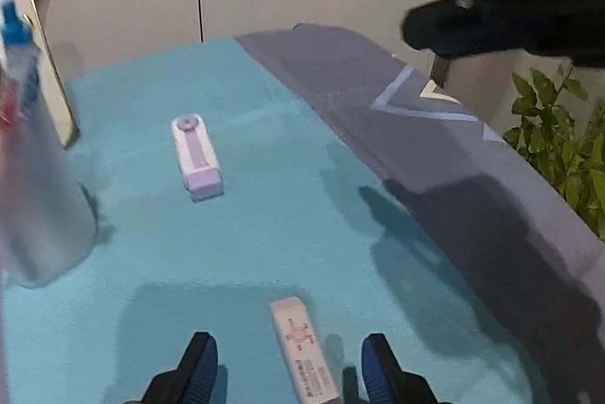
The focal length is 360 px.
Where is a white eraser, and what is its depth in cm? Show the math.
Position in the image: (307, 360)
Edge pixels: (288, 367), (323, 355)
Span in pixels = sqrt((323 - 288)**2 + (367 - 355)**2) = 37 px
True span ~ 1.6 cm
Depth = focal length * true span / span in pixels = 360 * 1.6 / 37 = 15.6 cm
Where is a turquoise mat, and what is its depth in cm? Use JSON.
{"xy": [233, 231], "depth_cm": 20.1}
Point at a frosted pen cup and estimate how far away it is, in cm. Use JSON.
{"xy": [41, 208], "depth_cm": 14.4}
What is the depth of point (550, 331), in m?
0.167
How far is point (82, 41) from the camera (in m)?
0.430
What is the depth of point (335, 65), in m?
0.337
